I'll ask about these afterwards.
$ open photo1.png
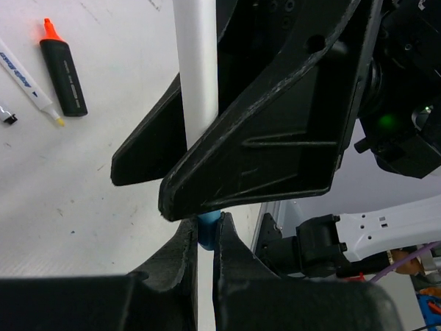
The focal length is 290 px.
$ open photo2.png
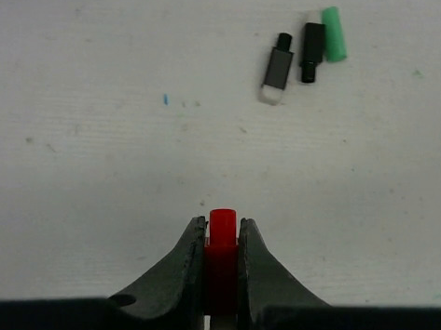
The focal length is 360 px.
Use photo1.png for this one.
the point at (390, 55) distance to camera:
17.0 centimetres
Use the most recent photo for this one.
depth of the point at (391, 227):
21.8 centimetres
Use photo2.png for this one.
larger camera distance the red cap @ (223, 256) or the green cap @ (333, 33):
the green cap
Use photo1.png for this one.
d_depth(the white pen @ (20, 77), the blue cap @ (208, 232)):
13.9 centimetres
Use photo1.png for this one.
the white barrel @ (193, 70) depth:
9.6 centimetres
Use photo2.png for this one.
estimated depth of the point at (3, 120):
20.8 centimetres
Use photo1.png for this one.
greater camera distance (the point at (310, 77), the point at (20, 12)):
the point at (20, 12)
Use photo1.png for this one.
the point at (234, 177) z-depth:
11.0 centimetres
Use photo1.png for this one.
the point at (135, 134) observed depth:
11.8 centimetres
